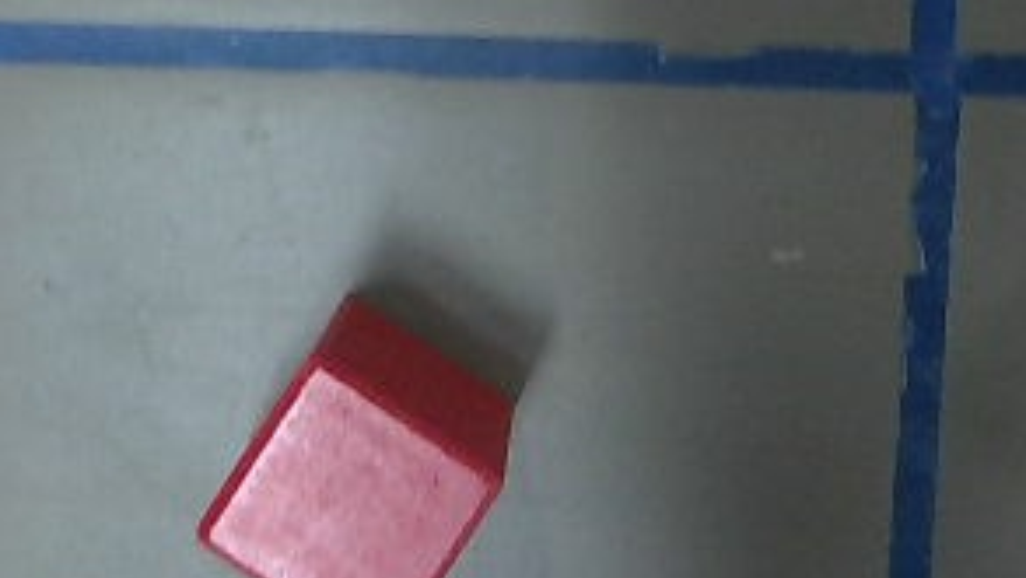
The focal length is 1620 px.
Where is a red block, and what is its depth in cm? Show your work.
Pixel: (365, 481)
Opposite edges: (270, 413), (465, 543)
Size in the image = sqrt((465 - 270)**2 + (543 - 413)**2) = 234 px
True size ~ 4.9 cm
Depth = focal length * true size / size in the image = 1620 * 4.9 / 234 = 33.9 cm
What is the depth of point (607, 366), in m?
0.385
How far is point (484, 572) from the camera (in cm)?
39.3
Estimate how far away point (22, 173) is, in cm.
39.0
